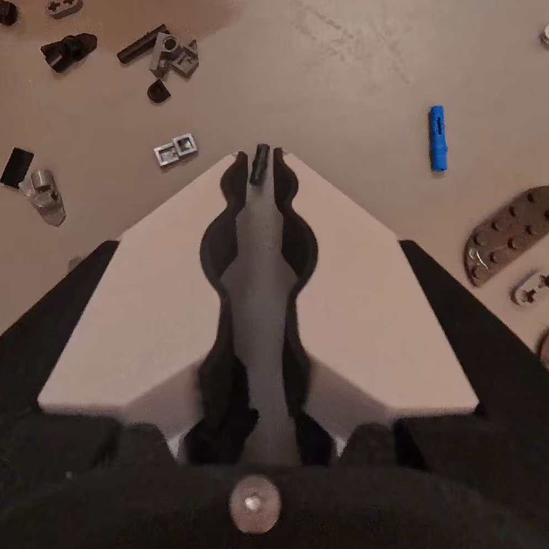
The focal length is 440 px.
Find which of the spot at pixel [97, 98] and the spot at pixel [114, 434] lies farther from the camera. The spot at pixel [97, 98].
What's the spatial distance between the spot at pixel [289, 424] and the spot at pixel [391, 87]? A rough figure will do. 13 centimeters.
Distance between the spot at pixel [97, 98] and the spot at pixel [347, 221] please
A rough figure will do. 13 centimeters.
